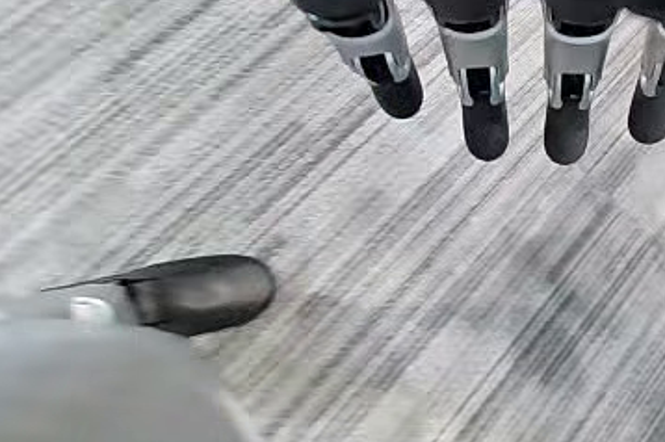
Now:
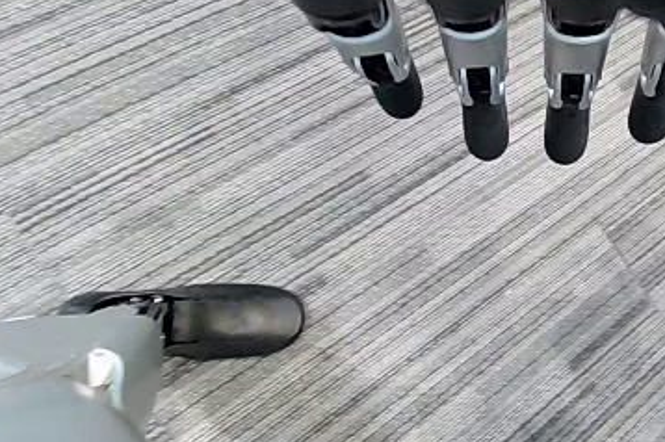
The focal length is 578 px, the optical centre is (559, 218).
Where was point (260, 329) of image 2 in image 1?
[231, 299]
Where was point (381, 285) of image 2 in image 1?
[344, 234]
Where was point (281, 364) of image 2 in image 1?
[261, 330]
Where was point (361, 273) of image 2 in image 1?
[321, 226]
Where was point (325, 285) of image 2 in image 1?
[286, 244]
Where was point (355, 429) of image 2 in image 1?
[352, 377]
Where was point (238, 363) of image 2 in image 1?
[217, 335]
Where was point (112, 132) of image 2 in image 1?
[15, 124]
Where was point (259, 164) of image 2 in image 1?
[183, 131]
